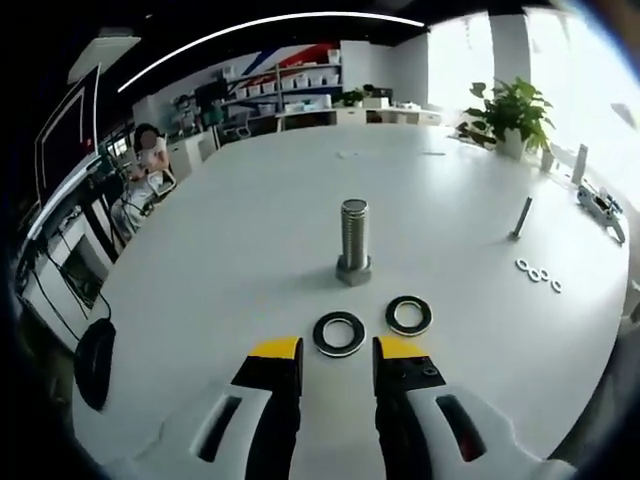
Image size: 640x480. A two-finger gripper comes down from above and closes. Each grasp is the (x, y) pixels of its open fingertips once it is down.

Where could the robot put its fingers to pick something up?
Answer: [[319, 229], [389, 262]]

